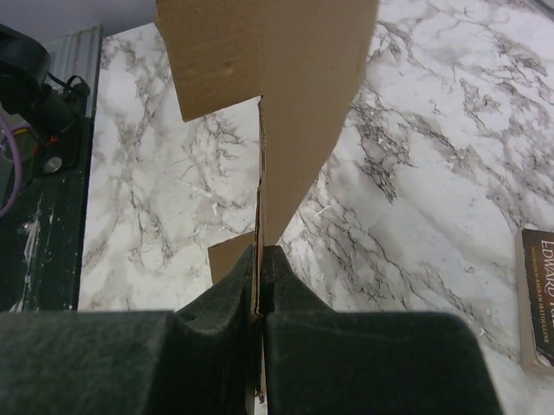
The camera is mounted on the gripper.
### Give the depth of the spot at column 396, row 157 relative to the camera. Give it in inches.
16.2 in

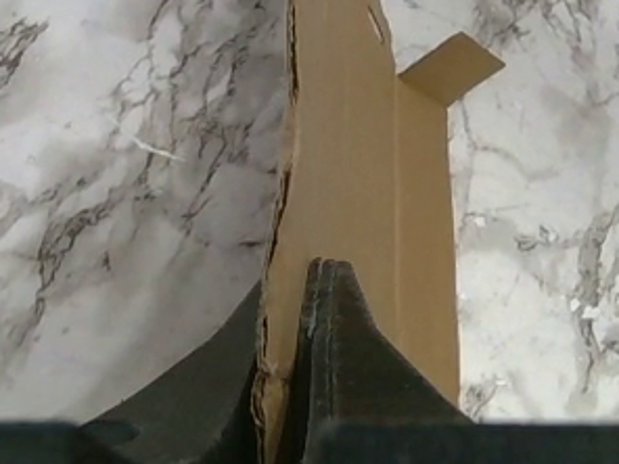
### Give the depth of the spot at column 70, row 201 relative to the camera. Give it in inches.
13.6 in

